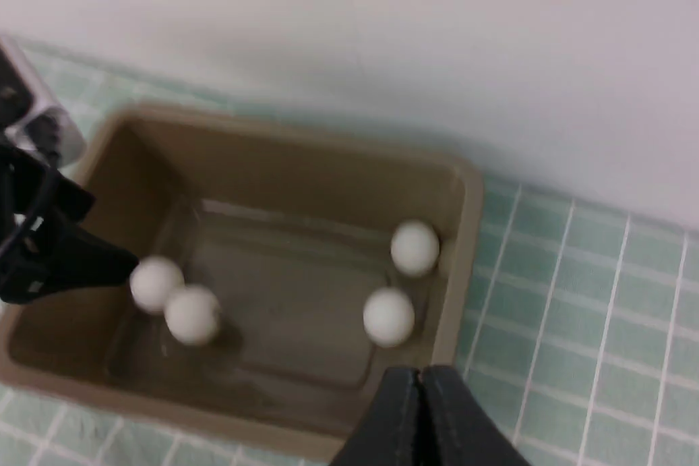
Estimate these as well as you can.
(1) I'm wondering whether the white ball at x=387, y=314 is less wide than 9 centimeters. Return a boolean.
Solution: true
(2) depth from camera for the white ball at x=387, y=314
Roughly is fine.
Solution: approx. 46 centimeters
